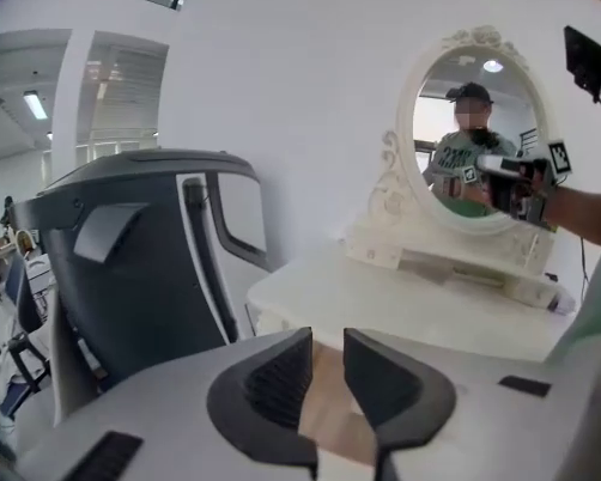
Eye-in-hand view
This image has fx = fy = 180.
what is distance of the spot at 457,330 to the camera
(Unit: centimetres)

27.2 centimetres.

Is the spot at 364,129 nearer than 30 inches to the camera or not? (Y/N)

Y.

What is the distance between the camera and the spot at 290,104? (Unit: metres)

0.646 metres.

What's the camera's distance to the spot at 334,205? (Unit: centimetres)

67.3 centimetres.

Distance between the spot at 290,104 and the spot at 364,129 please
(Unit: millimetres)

340 millimetres.

